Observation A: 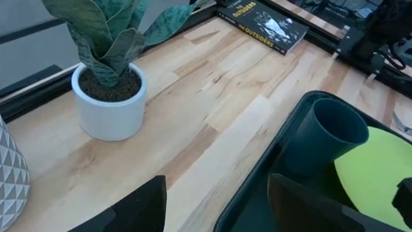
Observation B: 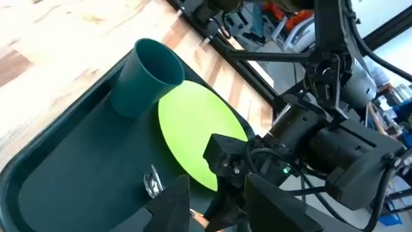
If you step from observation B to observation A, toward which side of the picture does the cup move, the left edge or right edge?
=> Right edge
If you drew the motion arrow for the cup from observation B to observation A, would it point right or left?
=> Right
